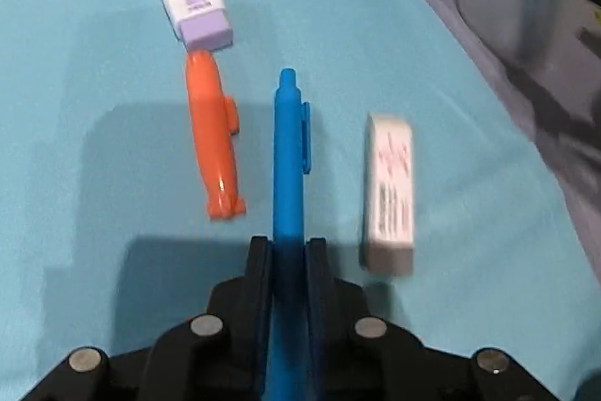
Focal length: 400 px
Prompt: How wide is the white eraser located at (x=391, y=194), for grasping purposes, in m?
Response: Best guess: 0.018 m.

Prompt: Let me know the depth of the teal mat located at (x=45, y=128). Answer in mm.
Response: Close to 142 mm.

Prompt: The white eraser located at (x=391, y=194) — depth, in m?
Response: Looks like 0.134 m.

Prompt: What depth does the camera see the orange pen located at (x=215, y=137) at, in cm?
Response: Roughly 13.6 cm from the viewpoint.

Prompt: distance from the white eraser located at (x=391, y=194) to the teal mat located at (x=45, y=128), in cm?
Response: About 14.0 cm.

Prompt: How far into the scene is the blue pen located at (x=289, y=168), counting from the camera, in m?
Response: It's about 0.135 m away.

